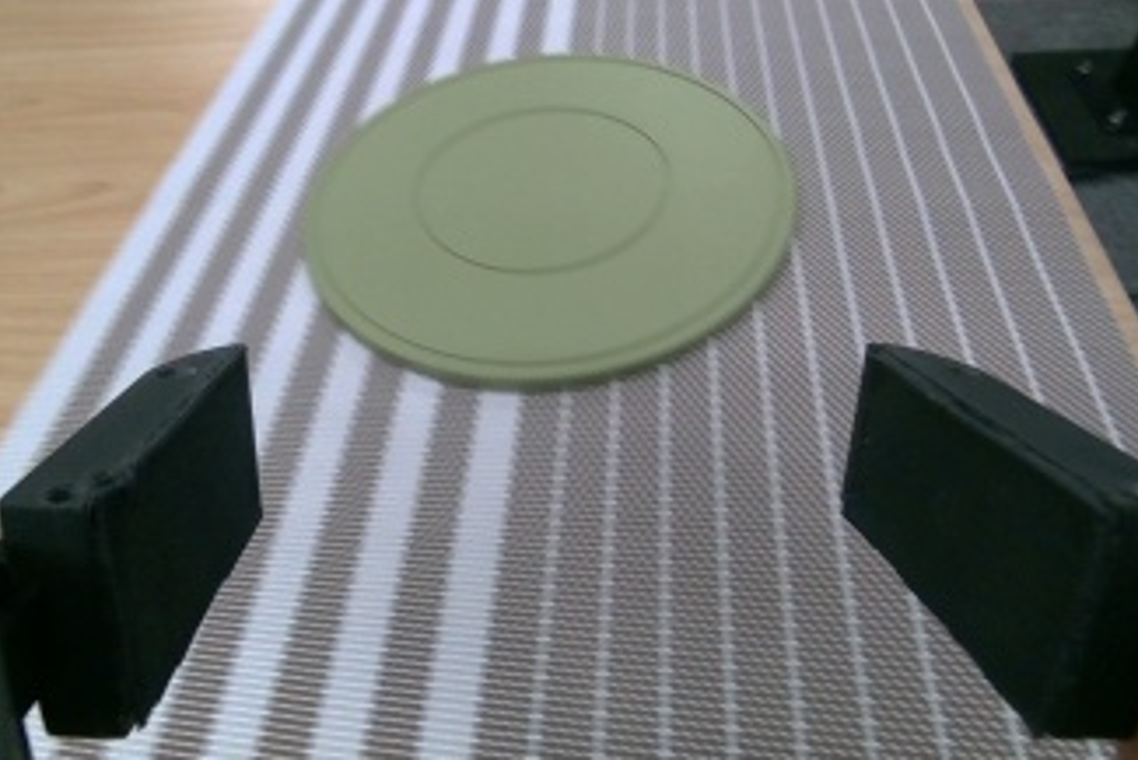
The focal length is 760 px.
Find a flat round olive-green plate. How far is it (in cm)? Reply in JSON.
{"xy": [551, 218], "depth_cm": 24.3}
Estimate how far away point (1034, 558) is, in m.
0.07
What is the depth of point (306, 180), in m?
0.28
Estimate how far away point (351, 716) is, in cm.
16.0
